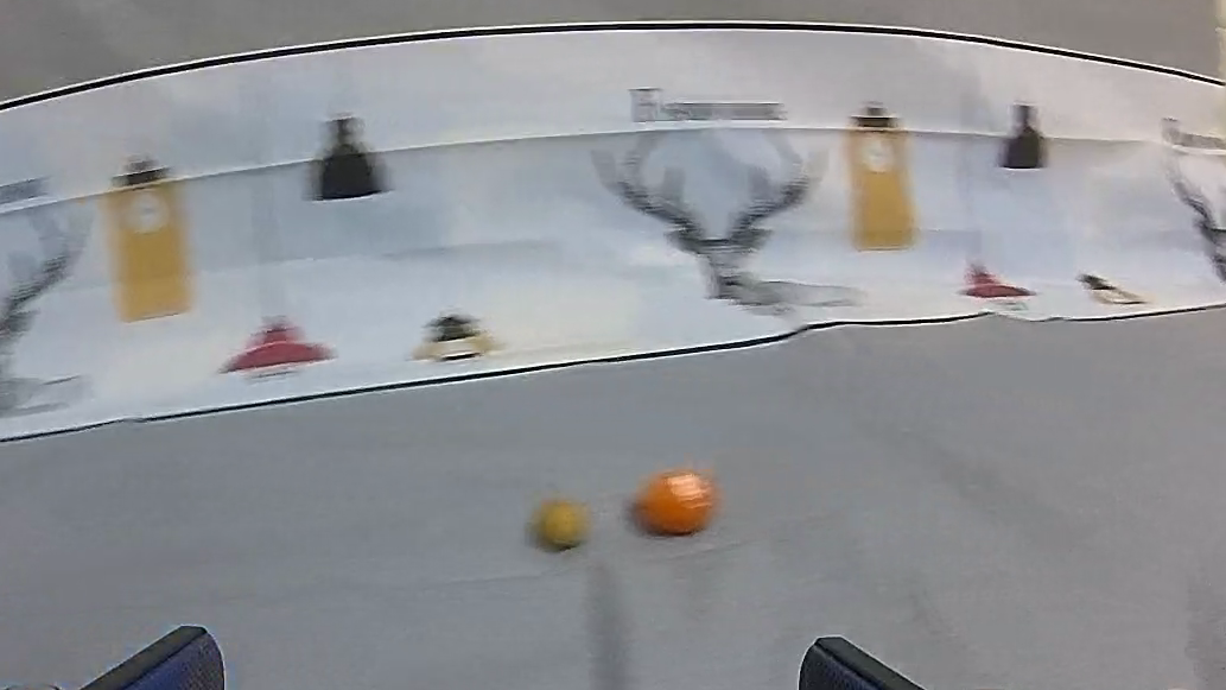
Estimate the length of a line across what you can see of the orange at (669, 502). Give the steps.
Physical size: about 4.2 cm
Edges: (636, 502), (716, 502)
Size in the image = 716 - 636 = 80 px
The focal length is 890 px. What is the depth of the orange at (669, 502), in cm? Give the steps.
Depth = focal length * physical size / size in the image = 890 * 4.2 / 80 = 46.7 cm
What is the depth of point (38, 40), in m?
0.602
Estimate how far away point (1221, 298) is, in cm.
68.2
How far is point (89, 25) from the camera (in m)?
0.605
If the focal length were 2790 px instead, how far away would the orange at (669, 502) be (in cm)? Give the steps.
Depth = focal length * physical size / size in the image = 2790 * 4.2 / 80 = 146.5 cm
